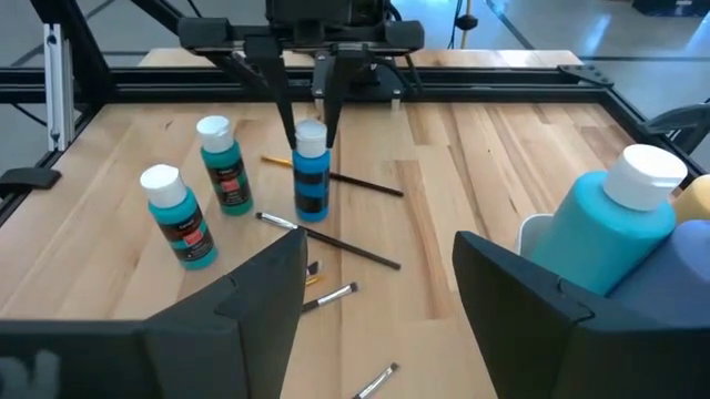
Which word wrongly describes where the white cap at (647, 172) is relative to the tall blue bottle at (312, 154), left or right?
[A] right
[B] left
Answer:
B
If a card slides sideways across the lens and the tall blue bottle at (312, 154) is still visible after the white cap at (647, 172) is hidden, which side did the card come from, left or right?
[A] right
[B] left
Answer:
A
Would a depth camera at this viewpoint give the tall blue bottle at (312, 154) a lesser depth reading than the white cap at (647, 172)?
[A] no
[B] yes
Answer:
A
